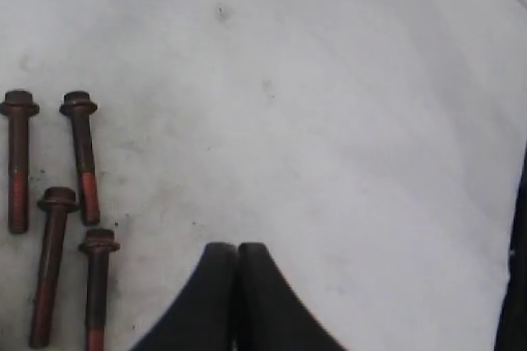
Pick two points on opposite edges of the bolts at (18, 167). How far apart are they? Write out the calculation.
True span ≈ 7.6 cm
Opposite edges: (18, 90), (18, 234)
Span in the image = 234 - 90 = 144 px
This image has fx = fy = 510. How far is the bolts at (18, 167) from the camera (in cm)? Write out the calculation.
Depth = focal length · true span / span in the image = 510 · 7.6 / 144 = 26.9 cm
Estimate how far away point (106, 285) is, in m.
0.251
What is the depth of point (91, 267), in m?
0.252
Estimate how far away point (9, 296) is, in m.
0.238
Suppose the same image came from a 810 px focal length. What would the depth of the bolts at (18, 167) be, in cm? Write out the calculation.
Depth = focal length · true span / span in the image = 810 · 7.6 / 144 = 42.8 cm
